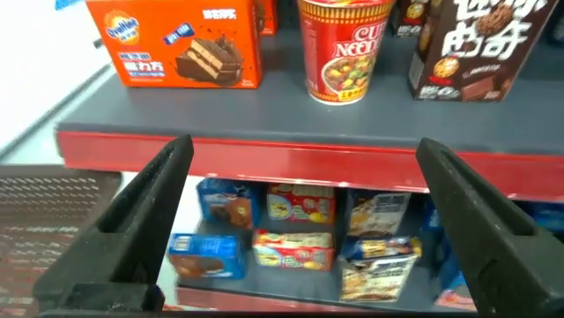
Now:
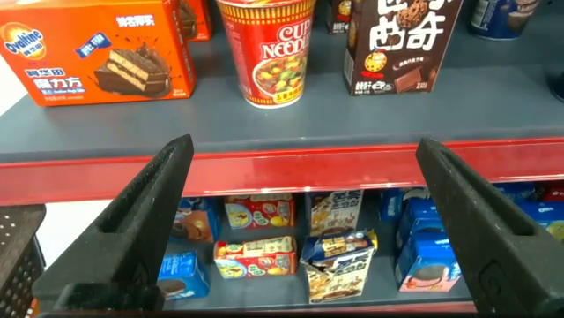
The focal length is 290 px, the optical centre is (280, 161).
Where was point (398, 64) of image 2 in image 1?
[469, 72]
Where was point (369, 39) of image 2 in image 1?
[443, 44]
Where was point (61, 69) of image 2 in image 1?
[148, 54]
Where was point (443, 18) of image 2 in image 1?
[528, 26]
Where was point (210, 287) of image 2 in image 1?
[246, 271]
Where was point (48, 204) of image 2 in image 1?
[124, 173]
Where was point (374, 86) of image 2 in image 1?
[440, 91]
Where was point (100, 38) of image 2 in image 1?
[186, 28]
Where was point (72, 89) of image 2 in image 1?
[154, 73]
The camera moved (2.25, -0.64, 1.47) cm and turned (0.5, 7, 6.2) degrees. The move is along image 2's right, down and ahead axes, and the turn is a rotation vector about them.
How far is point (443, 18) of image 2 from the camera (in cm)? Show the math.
Same point in image 1: (528, 26)
Lens distortion: small
With the camera's turn undone = (528, 26) rotated by (-0.5, -7, -6.2) degrees = (458, 19)
Parallax in x = 458 - 443 = 15 px
Pixels from centre = 458 - 280 = 178 px
Depth = (focal length × move right - pixels from centre × move ahead) / parallax = (290 × 2.25 - 178 × 1.47) / 15 = (652.5 - 261.66) / 15 = 390.84 / 15 = 26.1 cm
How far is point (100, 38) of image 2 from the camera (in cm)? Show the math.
Same point in image 1: (186, 28)
Lens distortion: small
With the camera's turn undone = (186, 28) rotated by (-0.5, -7, -6.2) degrees = (131, 38)
Parallax in x = 131 - 100 = 31 px
Pixels from centre = 131 - 280 = -149 px
Depth = (focal length × move right - pixels from centre × move ahead) / parallax = (290 × 2.25 - (-149) × 1.47) / 31 = (652.5 - (-219.03)) / 31 = 871.53 / 31 = 28.1 cm
